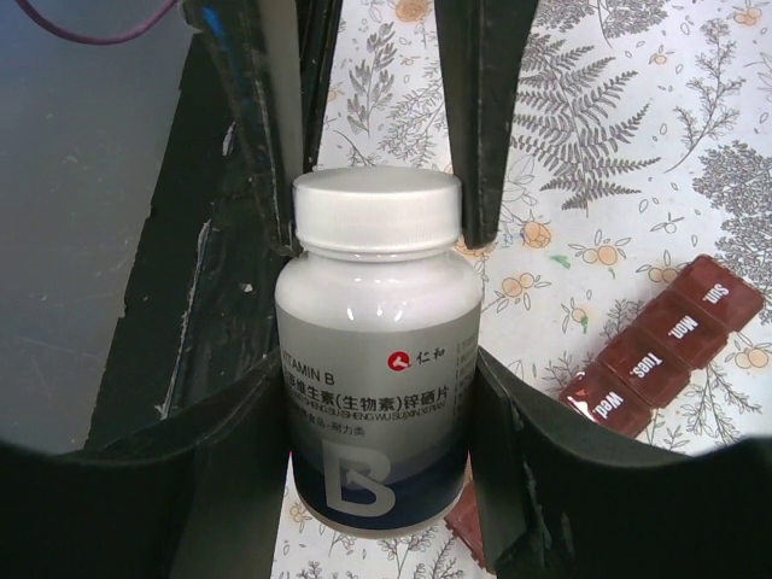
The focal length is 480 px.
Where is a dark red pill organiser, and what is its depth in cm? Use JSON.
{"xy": [647, 364], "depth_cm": 24.1}
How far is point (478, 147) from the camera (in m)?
0.094
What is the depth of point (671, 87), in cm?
31.8
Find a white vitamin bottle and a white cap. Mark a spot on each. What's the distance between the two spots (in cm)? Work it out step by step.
White vitamin bottle: at (379, 300), depth ~ 9.7 cm
White cap: at (355, 210), depth ~ 9.2 cm
Difference in the image plane ~ 1.8 cm
Depth difference = 9.7 - 9.2 = 0.5 cm
Total distance = sqrt(difference in the image plane**2 + depth difference**2) = sqrt(1.8**2 + 0.5**2) = 1.9 cm
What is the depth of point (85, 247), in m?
0.365
